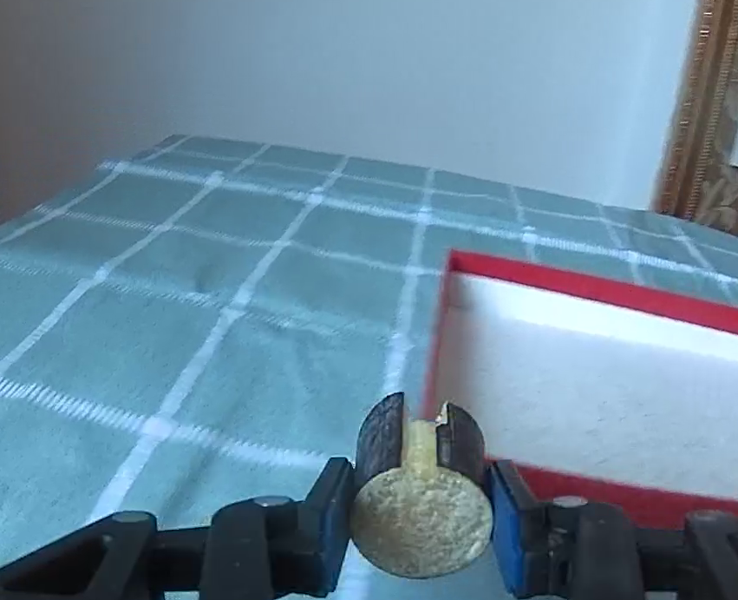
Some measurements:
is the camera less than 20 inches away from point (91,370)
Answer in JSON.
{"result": true}
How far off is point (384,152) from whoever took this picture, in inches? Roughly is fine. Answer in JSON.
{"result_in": 35}
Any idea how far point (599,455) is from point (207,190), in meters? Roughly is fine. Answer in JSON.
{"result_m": 0.39}
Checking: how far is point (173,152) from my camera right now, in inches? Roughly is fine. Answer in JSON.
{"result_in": 25}
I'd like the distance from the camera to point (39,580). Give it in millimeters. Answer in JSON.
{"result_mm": 74}
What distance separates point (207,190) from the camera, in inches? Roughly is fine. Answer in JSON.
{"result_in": 21}
